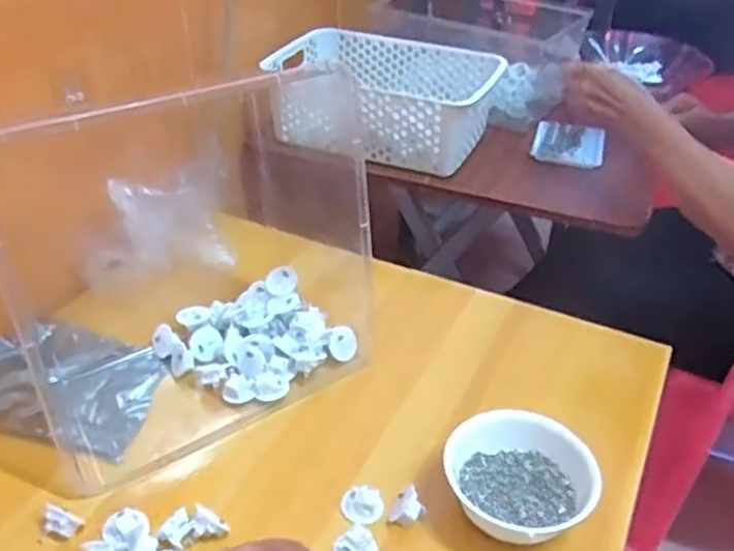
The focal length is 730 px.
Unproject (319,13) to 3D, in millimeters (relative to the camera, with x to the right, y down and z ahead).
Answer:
(-76, -420, 1179)

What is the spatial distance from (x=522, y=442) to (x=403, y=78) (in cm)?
67.7

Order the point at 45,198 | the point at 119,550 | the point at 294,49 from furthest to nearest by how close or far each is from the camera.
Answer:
the point at 294,49
the point at 45,198
the point at 119,550

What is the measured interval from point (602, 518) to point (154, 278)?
521mm

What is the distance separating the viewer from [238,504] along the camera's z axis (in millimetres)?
586

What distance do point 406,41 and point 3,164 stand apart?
0.608 meters

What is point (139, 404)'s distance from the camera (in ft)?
2.196

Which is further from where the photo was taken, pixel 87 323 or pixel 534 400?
pixel 87 323

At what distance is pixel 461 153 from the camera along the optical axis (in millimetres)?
988

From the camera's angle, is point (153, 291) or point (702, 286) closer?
point (153, 291)

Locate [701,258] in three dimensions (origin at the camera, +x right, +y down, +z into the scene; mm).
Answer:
(433, -22, 952)

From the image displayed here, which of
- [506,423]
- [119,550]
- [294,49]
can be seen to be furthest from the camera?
[294,49]

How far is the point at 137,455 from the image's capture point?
0.618 meters

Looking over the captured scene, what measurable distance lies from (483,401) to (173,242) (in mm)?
392

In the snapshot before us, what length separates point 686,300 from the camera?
974 millimetres

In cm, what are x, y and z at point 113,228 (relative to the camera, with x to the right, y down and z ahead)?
(-27.9, -5.2, 80.8)

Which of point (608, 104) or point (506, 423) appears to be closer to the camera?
point (506, 423)

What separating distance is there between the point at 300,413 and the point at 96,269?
29.4 cm

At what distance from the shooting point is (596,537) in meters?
0.564

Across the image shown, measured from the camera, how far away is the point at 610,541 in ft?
1.829

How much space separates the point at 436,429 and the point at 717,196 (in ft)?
1.281

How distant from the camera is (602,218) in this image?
0.903 m

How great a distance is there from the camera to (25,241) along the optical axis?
0.738 m
